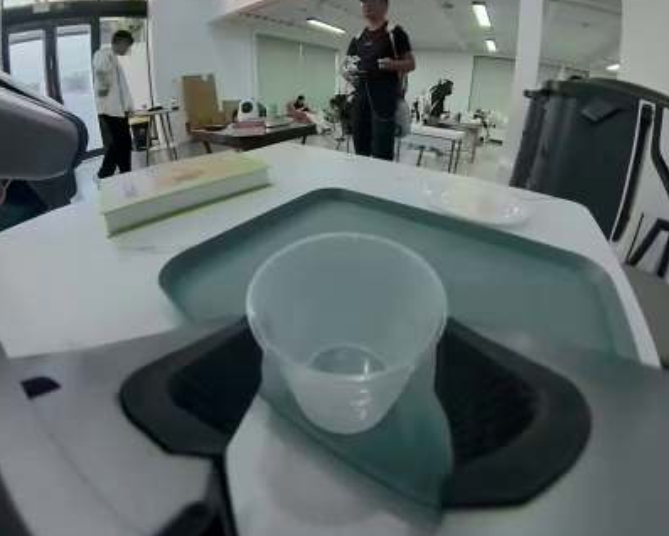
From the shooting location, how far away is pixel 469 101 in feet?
14.819

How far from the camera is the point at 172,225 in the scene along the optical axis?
0.901 feet

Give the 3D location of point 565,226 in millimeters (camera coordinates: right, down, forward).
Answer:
(313, -37, 271)

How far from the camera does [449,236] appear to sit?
0.258 m

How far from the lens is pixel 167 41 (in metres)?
2.912

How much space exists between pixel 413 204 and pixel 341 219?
109mm

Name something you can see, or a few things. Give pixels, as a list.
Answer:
- cup (346, 346)

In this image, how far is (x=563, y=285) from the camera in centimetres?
19.1

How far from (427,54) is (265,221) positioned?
6.611 meters

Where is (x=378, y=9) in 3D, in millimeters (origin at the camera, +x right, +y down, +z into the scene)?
(299, -1736, 1142)

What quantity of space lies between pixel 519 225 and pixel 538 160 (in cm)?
106.5

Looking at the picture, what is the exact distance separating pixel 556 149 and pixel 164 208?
127.7 centimetres

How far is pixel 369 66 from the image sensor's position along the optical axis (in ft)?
4.508

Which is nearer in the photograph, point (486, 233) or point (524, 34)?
point (486, 233)

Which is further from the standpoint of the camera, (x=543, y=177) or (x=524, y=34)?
(x=524, y=34)

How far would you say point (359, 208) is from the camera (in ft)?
1.035

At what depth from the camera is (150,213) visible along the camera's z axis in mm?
274

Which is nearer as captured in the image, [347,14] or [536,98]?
[536,98]
